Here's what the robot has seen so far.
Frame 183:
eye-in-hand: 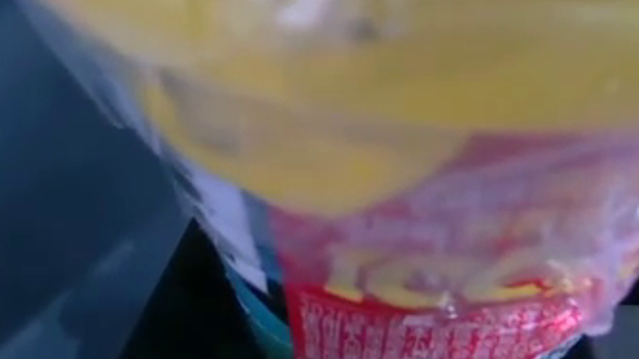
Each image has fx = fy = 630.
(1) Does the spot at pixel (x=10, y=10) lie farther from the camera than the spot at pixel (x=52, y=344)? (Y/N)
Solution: Y.
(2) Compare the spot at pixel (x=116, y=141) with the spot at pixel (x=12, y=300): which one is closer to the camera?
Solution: The spot at pixel (x=12, y=300).
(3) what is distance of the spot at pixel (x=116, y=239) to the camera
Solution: 26.0 cm.
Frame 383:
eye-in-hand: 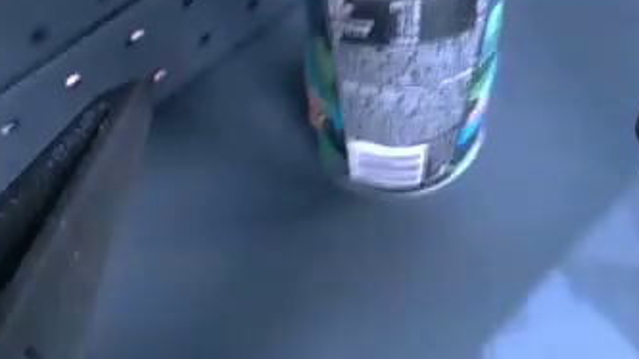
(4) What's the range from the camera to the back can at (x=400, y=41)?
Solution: 15.8 cm.
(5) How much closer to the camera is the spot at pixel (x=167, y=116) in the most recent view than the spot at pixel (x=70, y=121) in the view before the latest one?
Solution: 3.9 cm.
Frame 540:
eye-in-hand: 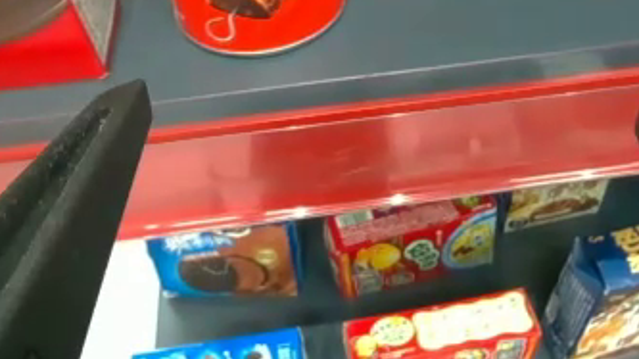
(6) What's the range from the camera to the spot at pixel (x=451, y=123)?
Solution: 20.6 cm.
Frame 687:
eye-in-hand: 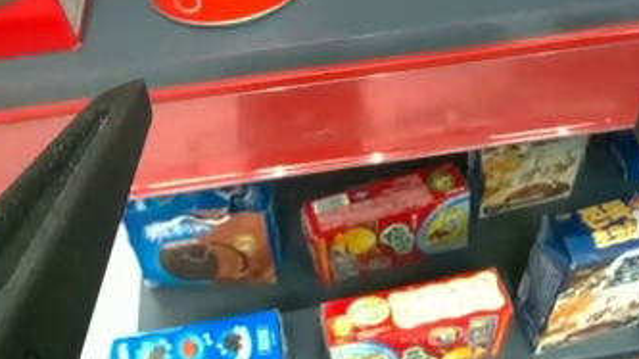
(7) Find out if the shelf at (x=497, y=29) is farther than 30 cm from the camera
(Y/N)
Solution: N.
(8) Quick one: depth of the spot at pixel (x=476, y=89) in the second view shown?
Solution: 18.4 cm.
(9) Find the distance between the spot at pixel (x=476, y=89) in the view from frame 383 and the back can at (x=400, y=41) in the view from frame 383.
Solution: 3.8 cm.
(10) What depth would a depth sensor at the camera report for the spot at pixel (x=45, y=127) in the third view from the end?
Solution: 22.1 cm.
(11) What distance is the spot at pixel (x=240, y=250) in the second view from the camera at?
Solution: 22.4 cm.
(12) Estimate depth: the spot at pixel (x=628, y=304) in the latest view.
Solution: 50.5 cm.
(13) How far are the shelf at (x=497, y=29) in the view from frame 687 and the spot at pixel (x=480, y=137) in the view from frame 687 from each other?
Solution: 4.0 cm.
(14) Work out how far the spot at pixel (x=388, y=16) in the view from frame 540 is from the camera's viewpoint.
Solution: 22.4 cm.
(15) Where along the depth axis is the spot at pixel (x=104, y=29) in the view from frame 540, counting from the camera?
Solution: 22.5 cm.
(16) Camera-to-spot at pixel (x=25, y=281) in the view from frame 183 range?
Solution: 25.0 cm.
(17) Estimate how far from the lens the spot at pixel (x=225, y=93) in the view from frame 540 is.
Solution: 20.8 cm.
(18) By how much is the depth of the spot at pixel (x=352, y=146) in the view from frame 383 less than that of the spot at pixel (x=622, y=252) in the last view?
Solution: 23.8 cm.
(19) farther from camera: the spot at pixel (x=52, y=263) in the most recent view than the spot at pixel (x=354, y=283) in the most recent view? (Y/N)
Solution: N.
